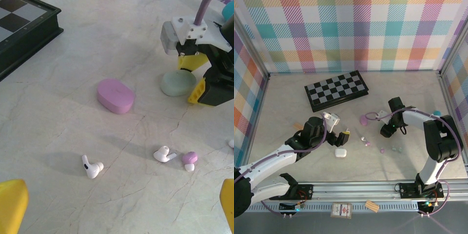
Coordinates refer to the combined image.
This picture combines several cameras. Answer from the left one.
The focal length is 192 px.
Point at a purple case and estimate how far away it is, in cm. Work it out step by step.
Location: (115, 96)
Edge pixels: (98, 83), (130, 108)
Apparent span = sqrt((130 - 98)^2 + (108 - 83)^2) = 41 px
Real span: about 6.0 cm
Depth = focal length * real span / apparent span = 192 * 6.0 / 41 = 28.1 cm
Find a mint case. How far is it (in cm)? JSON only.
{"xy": [178, 83], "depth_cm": 31.8}
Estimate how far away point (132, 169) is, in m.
0.247
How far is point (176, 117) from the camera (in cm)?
30.3
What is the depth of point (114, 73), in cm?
33.6
